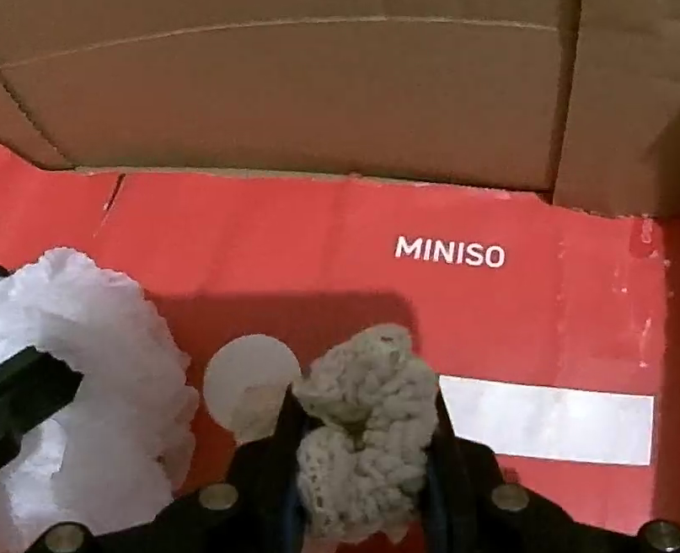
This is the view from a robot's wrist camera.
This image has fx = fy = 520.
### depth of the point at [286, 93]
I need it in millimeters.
Its depth is about 151 mm.

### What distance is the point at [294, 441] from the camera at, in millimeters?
Depth: 98 mm.

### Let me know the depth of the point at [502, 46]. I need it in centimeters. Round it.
The depth is 11 cm.

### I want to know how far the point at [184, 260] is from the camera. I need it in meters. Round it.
Its depth is about 0.18 m.

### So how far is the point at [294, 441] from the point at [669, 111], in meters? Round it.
Somewhere around 0.12 m.

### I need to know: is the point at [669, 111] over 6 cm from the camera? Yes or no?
Yes

